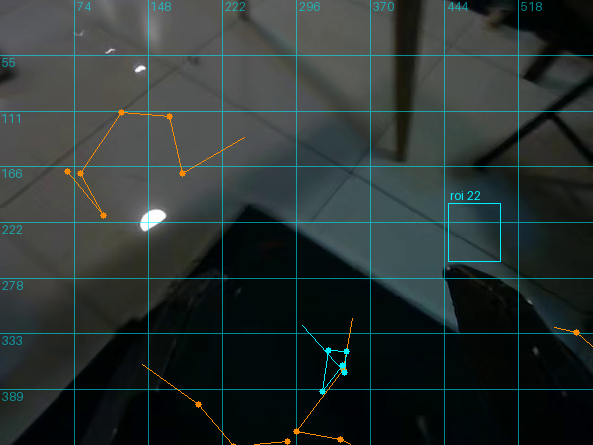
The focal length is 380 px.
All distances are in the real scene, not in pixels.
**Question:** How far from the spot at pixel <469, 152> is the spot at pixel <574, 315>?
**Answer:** 17 in

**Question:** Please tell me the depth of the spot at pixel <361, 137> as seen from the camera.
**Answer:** 37 in

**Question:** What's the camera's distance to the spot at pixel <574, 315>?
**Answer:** 31 in

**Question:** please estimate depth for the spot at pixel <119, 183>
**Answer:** 34 in

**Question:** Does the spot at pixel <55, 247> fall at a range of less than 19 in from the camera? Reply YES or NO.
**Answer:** NO

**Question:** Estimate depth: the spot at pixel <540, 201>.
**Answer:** 35 in

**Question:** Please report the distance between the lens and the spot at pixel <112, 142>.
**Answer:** 36 in

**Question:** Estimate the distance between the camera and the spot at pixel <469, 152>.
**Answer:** 37 in

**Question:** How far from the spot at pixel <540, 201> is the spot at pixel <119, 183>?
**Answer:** 39 in

